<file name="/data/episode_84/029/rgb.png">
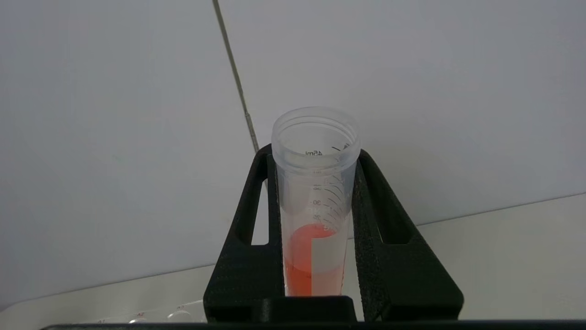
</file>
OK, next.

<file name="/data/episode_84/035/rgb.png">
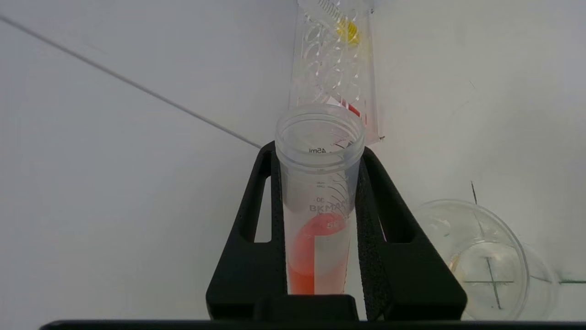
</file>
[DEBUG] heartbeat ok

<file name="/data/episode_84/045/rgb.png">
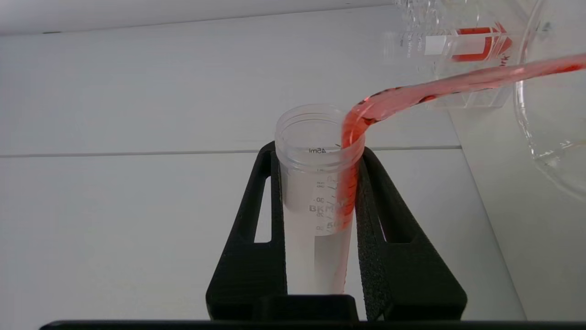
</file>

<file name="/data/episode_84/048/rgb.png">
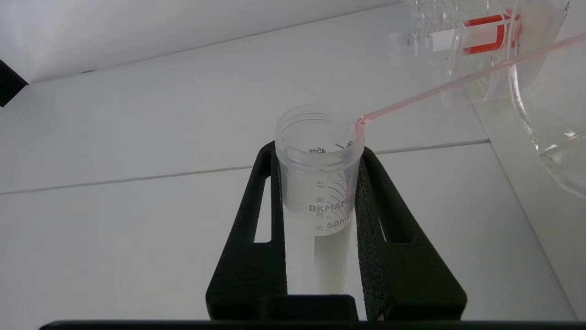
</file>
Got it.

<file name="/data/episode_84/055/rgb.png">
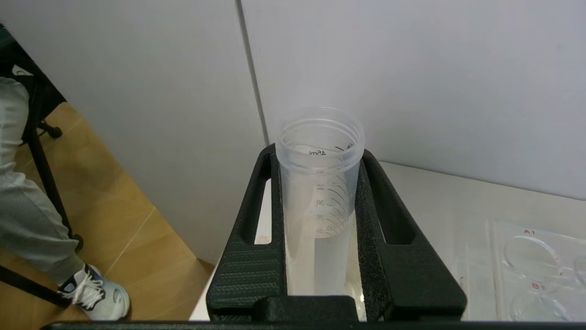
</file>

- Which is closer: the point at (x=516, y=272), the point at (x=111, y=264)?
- the point at (x=516, y=272)
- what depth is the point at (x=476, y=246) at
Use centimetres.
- 26.6 centimetres
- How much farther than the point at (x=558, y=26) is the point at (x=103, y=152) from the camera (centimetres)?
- 143.5 centimetres
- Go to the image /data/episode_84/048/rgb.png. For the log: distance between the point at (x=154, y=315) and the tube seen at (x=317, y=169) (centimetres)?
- 33.0 centimetres
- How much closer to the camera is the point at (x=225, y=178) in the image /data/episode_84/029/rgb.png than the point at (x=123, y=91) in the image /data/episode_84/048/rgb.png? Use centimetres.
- 31.0 centimetres
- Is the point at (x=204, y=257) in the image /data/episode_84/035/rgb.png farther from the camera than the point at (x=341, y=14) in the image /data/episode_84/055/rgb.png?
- yes
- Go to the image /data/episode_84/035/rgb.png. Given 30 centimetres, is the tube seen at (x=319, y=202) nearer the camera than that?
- yes
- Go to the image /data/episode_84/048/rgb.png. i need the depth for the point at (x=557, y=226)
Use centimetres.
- 28.6 centimetres
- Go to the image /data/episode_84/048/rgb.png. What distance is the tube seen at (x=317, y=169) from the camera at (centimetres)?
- 10.7 centimetres
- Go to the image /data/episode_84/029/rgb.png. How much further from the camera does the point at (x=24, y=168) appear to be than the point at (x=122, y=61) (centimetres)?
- 5.4 centimetres
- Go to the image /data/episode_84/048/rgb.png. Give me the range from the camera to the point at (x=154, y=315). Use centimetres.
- 33.6 centimetres
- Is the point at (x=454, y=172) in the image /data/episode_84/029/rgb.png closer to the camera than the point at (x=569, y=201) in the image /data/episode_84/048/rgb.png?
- no
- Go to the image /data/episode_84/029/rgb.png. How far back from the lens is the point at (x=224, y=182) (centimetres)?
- 33.0 centimetres
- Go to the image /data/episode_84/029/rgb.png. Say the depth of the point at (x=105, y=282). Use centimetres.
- 41.5 centimetres
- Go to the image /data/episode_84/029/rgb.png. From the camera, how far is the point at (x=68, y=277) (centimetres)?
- 40.6 centimetres
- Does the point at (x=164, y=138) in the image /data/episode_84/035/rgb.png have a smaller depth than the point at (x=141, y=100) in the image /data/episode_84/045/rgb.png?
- yes
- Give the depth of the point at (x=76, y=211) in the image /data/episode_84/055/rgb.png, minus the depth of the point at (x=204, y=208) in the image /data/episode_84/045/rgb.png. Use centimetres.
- 101.6 centimetres
